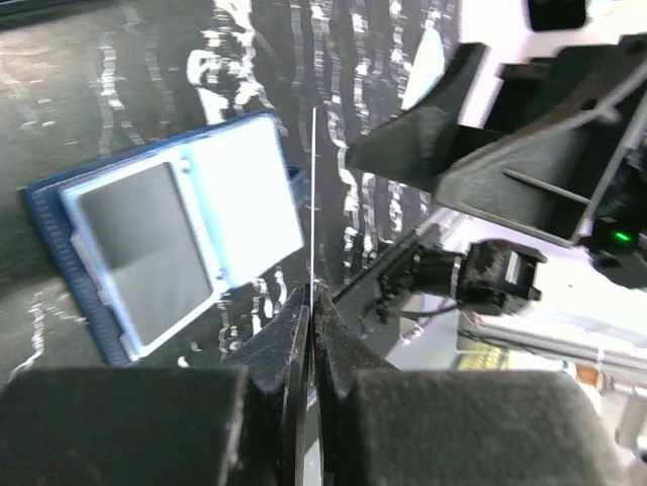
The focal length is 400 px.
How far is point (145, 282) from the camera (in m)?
0.204
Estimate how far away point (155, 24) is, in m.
0.202
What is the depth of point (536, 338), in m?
0.755
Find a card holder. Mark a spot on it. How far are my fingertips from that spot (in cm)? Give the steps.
Where the fingertips would meet: at (311, 296), depth ≈ 14.9 cm
Card holder: at (163, 227), depth ≈ 20.8 cm
Forward = object depth − fingertip depth = 20.8 − 14.9 = 5.9 cm
Right of the fingertips ≈ -7.9 cm
Down from the fingertips ≈ -2.9 cm
Distance = √(forward² + right² + down²) = √(5.9² + (-7.9)² + (-2.9)²) = 10.3 cm
